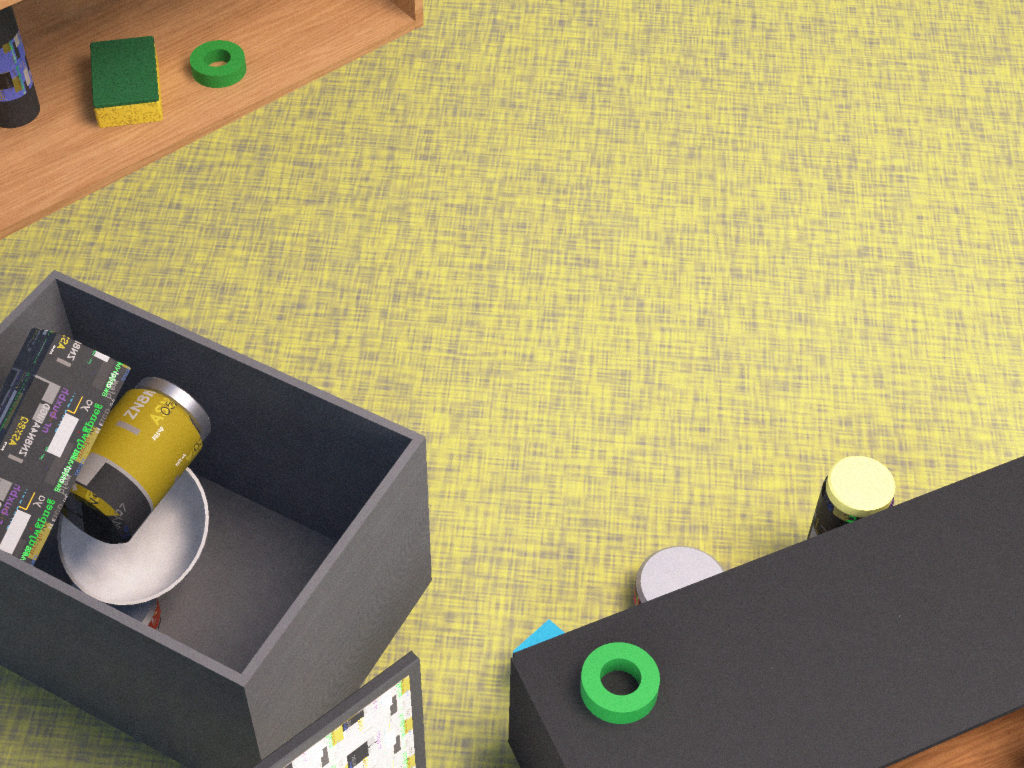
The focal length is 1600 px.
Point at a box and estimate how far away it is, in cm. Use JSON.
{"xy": [48, 432], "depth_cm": 125.3}
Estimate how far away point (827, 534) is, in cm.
133.7
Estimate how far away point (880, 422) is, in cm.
159.7
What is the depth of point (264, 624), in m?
1.437
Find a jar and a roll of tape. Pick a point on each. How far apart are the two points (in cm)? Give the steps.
Jar: at (136, 460), depth ≈ 132.2 cm
Roll of tape: at (627, 663), depth ≈ 124.2 cm
Difference in the image plane ≈ 42.9 cm
Depth difference = 132.2 - 124.2 = 8.0 cm
Distance = sqrt(difference in the image plane^2 + depth difference^2) = sqrt(42.9^2 + 8.0^2) = 43.6 cm
